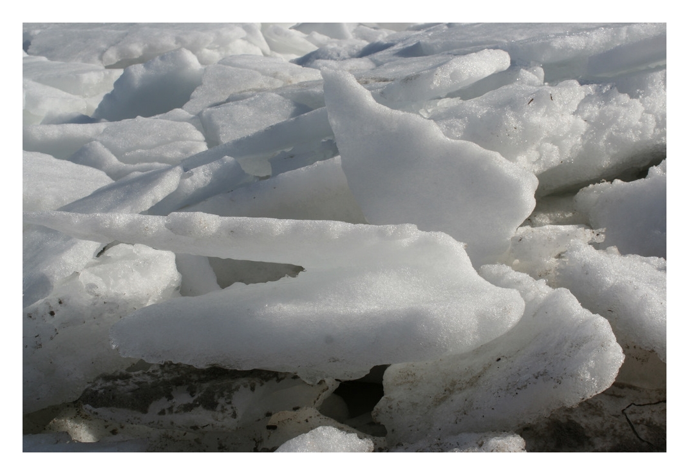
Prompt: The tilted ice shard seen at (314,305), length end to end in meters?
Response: 1.05m

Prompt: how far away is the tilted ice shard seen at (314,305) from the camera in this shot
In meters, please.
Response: 1.72m

